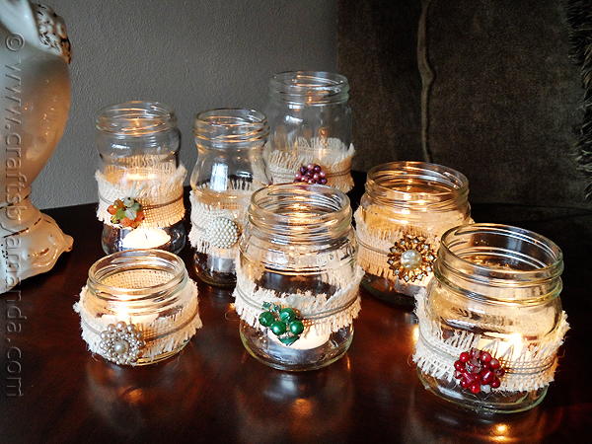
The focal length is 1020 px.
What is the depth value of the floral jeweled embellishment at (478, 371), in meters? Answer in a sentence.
The camera sees the floral jeweled embellishment at (478, 371) at a depth of 0.562 meters.
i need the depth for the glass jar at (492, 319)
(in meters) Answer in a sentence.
The z-distance from the camera to the glass jar at (492, 319) is 0.572 meters.
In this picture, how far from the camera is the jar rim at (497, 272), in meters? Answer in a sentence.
The z-distance from the camera to the jar rim at (497, 272) is 0.558 meters.
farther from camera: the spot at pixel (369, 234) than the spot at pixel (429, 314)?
Yes
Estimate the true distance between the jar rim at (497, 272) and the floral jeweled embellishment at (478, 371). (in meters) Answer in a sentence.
The estimated distance from the floral jeweled embellishment at (478, 371) to the jar rim at (497, 272) is 0.056 meters.
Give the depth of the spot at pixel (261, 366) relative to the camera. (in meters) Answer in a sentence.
From where the picture was taken, the spot at pixel (261, 366) is about 0.616 meters away.
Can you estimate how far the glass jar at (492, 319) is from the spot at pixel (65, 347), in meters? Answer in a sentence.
From the spot at pixel (65, 347) to the glass jar at (492, 319) it is 0.262 meters.
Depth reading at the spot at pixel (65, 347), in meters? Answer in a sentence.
The camera is separated from the spot at pixel (65, 347) by 0.632 meters.
